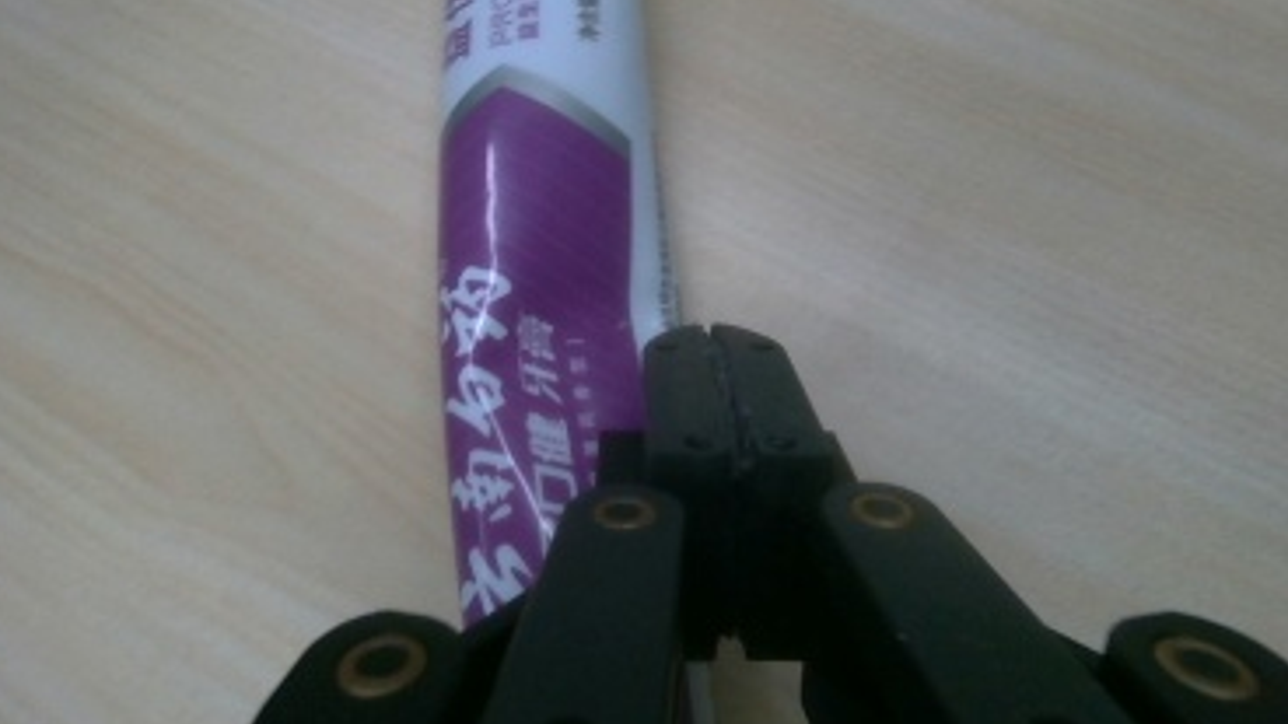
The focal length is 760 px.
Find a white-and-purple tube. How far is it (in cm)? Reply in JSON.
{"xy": [558, 292], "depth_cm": 11.2}
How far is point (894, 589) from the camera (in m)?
0.060
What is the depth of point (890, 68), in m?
0.138
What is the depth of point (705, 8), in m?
0.146
